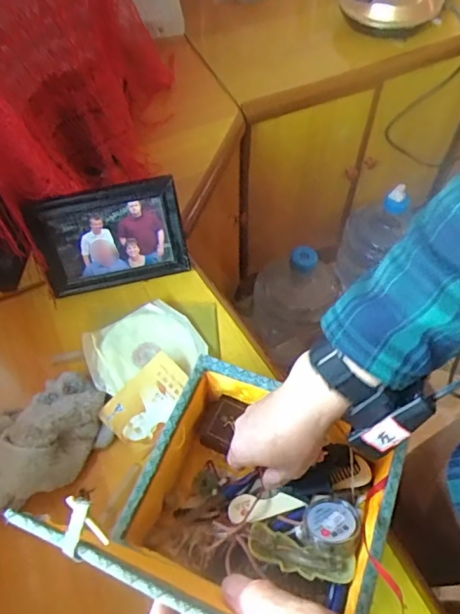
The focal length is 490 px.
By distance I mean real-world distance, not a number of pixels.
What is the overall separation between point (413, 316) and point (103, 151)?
0.601 meters

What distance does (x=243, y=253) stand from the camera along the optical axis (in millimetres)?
1272

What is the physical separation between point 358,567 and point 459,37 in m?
1.028

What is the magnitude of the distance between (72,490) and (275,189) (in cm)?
85.8

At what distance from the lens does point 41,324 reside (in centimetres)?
67.9

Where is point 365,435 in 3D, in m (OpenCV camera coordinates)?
(0.100, 0.095, 0.360)

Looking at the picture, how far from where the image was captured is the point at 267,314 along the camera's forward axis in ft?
3.981

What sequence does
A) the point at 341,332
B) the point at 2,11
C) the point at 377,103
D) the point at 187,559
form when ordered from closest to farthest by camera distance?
the point at 341,332, the point at 187,559, the point at 2,11, the point at 377,103

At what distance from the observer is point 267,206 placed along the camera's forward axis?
1203 millimetres

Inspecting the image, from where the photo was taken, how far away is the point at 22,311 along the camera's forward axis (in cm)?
73.2

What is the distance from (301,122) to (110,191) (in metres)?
0.589

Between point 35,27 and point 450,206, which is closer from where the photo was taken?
point 450,206

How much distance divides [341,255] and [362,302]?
101.5 cm

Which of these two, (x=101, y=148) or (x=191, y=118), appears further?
(x=191, y=118)

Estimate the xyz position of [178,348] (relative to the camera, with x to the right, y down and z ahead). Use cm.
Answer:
(-6.2, 5.1, 59.1)

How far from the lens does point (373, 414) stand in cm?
35.3

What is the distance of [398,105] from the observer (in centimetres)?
105.4

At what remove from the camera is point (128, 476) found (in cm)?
51.7

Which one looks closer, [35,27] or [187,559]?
[187,559]

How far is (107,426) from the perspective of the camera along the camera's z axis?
53.8 cm

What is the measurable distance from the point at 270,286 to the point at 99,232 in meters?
0.668

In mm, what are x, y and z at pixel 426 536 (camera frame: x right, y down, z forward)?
(307, 358, 760)

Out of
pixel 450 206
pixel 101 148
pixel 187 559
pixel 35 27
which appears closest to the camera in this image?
pixel 450 206
